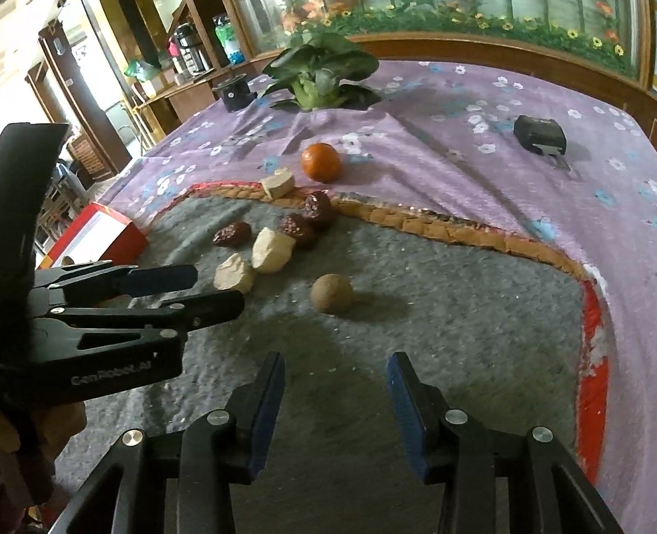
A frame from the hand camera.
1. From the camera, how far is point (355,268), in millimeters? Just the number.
180
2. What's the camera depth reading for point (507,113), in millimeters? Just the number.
284
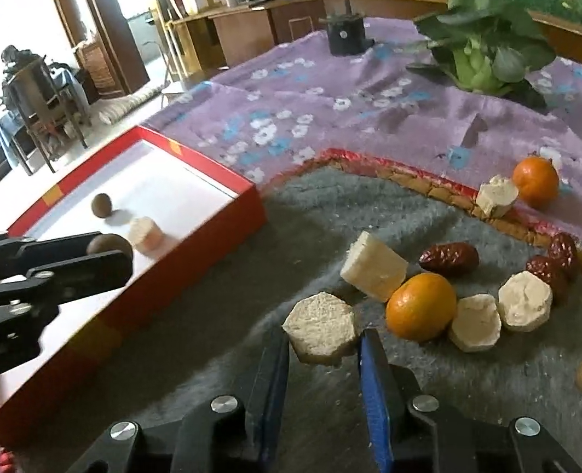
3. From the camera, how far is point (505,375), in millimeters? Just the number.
124
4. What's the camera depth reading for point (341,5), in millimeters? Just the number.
1160
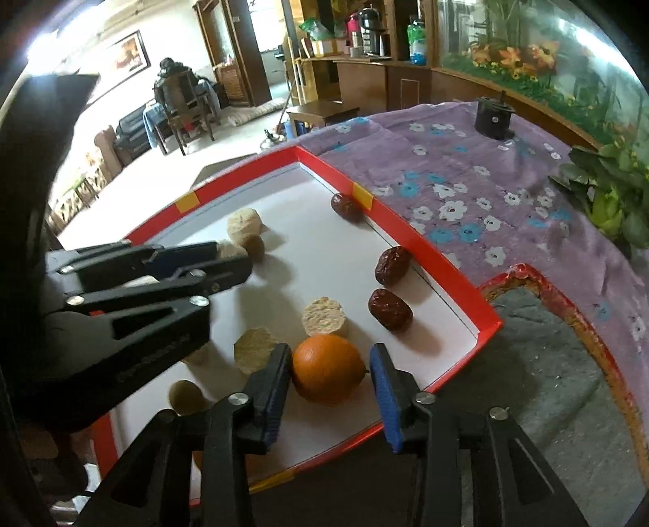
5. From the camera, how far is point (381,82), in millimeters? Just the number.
984
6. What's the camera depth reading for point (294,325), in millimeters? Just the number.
149
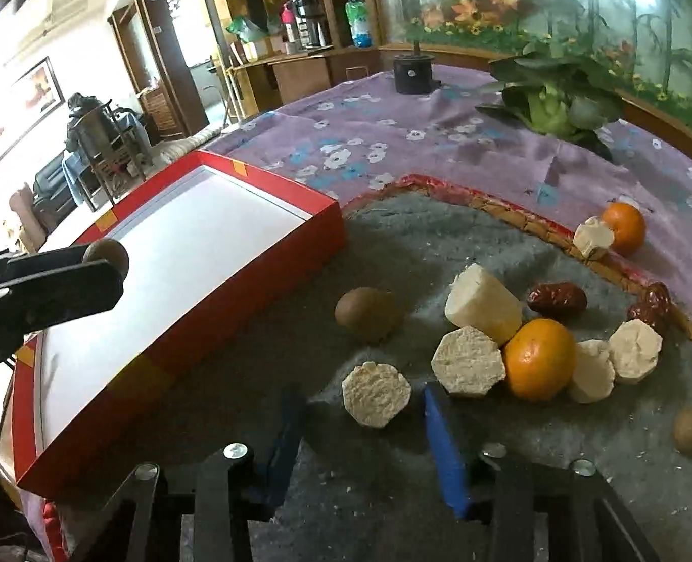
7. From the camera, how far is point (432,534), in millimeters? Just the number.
79
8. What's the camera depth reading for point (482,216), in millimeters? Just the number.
175
